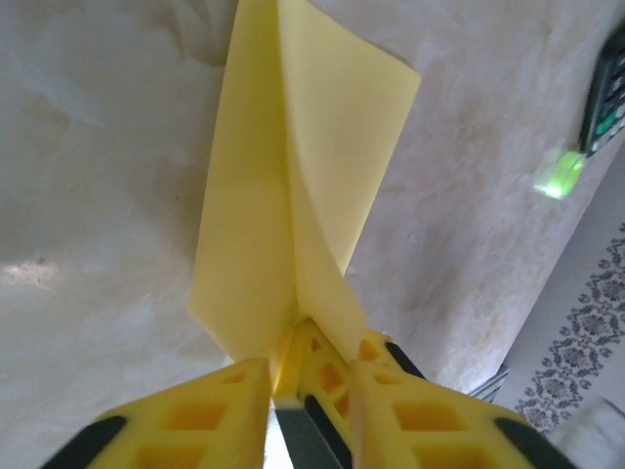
Q1. The gripper needs to line up with the long yellow paper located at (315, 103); what side-to-side move does that take? [mm]
A1. 2 right

Q2. What's the along-axis gap between the gripper tips and the long yellow paper? [mm]
A2. 77

Q3. on the wrist cam picture how far up or down is the long yellow paper from where the fingers aim
[mm]
A3. 55 up

